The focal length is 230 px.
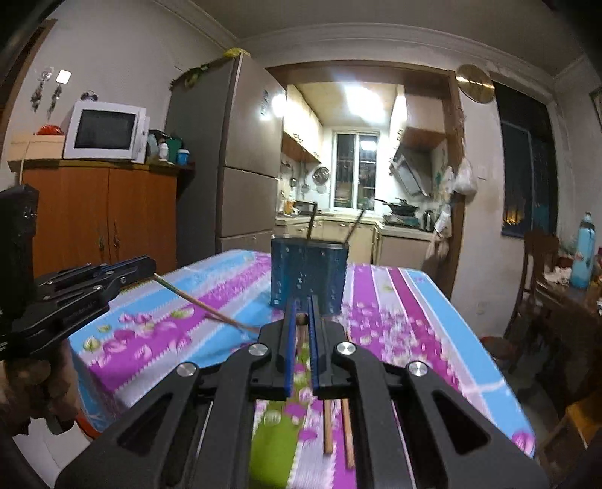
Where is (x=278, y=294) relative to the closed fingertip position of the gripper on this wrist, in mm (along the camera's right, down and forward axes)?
(-47, 52, 317)

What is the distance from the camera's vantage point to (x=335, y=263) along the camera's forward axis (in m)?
0.406

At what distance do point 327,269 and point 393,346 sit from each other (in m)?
0.178

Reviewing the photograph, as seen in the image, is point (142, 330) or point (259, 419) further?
point (142, 330)

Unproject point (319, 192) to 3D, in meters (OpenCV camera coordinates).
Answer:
(0.275, -0.928, 3.711)

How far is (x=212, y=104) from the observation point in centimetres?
100.0

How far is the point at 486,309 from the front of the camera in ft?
4.331

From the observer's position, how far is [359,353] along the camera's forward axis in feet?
0.245

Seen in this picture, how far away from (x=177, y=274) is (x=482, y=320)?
198.8cm

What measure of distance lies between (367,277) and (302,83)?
1.868 m

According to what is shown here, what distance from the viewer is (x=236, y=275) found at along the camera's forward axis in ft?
2.087

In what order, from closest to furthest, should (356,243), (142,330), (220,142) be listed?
(142,330), (220,142), (356,243)

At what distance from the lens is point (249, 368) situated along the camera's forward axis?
0.222 feet

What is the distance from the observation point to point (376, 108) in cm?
256.0

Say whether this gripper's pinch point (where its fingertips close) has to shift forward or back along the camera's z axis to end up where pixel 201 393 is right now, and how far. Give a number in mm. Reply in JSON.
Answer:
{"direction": "back", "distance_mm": 68}

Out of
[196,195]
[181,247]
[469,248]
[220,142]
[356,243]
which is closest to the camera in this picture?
[220,142]

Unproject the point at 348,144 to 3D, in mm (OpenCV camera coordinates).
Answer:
(782, -1756, 3557)

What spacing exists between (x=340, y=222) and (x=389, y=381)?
3306mm

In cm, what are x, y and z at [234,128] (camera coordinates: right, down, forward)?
(-33.9, -60.4, 100.7)

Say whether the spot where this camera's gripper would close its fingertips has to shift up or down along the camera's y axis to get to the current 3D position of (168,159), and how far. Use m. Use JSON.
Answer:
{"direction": "up", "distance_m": 0.468}

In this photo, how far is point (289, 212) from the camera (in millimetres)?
3248

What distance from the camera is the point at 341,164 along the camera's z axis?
12.001ft

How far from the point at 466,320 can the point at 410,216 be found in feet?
4.074

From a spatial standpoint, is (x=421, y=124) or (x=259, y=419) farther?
(x=421, y=124)

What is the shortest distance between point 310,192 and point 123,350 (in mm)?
3682

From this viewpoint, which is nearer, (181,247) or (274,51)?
(181,247)

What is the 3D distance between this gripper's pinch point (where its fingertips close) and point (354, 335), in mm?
274
